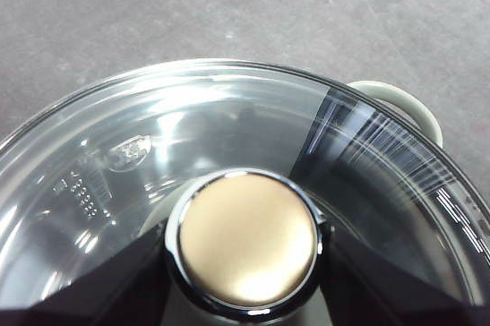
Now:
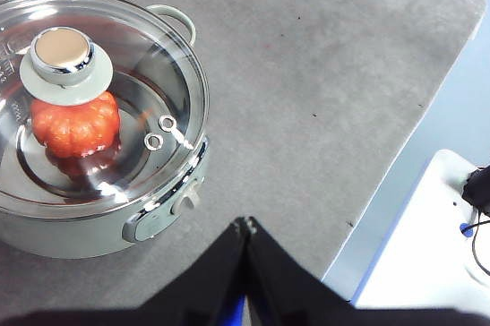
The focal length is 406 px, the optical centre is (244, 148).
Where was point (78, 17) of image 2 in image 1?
[232, 106]
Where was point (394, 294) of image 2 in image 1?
out of view
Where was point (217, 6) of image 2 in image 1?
[395, 68]
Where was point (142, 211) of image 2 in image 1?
out of view
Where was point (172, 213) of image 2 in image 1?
out of view
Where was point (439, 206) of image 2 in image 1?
out of view
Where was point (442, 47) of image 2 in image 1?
out of view
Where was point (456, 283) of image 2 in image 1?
out of view
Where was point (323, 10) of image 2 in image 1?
out of view
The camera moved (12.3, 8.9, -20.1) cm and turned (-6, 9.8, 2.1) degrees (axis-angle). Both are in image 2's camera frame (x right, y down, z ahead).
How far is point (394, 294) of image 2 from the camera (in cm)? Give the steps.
Match in image 1: out of view, so can't triangulate
Depth by eye ≈ 48.0 cm
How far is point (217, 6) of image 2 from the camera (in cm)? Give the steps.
Match in image 1: (395, 68)
Lens distortion: small
Without the rotation = (395, 68) rotated by (6, -9.8, -2.1) degrees = (319, 23)
Disparity in x = 319 − 217 = 102 px
Pixels from centre = 319 − 244 = 75 px
Depth = (focal length × move right − pixels from centre × move ahead) / disparity = (406 × 12.3 − 75 × (-20.1)) / 102 = (4993.8 − (-1507.5)) / 102 = 6501.3 / 102 = 63.7 cm
